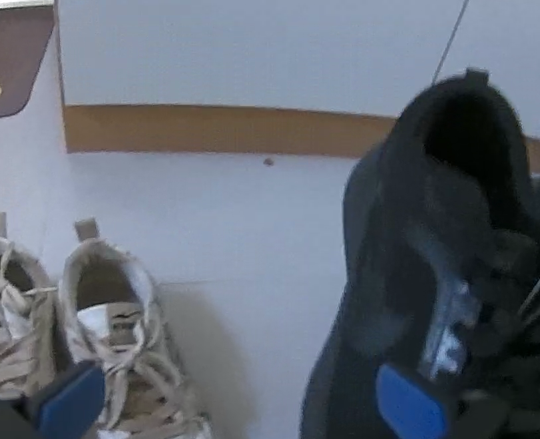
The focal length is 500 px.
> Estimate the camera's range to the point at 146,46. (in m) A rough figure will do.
The depth of the point at 146,46 is 0.53 m.
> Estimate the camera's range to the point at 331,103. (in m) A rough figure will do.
The depth of the point at 331,103 is 0.63 m.
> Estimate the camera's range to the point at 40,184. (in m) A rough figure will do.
The depth of the point at 40,184 is 0.59 m.
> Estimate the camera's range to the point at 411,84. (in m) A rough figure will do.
The depth of the point at 411,84 is 0.63 m.
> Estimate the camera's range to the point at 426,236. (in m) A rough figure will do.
The depth of the point at 426,236 is 0.20 m.
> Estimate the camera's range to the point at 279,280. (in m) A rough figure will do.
The depth of the point at 279,280 is 0.56 m.
